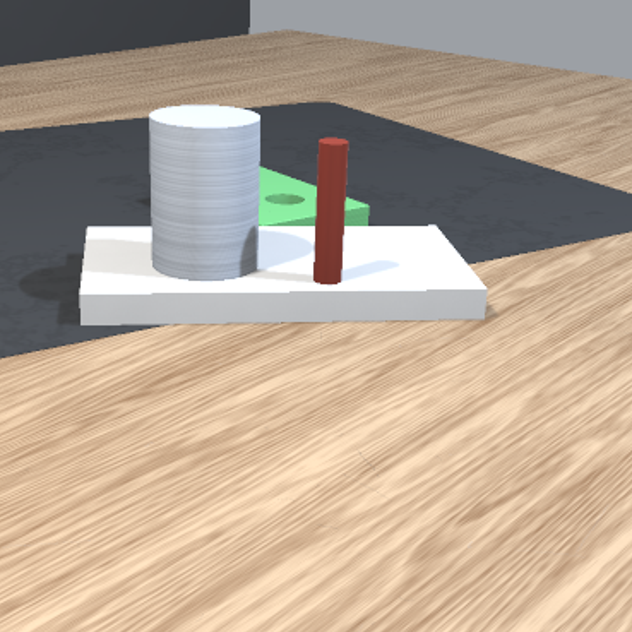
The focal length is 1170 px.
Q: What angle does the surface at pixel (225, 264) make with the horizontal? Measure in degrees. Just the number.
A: 90
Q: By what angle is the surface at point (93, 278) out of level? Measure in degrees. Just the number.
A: 0
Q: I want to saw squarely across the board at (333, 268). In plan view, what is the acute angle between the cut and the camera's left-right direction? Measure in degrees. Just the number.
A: 81
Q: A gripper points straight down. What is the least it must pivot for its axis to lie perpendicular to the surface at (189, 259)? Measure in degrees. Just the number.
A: 90
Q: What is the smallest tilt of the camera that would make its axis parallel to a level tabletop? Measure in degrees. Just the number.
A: 21
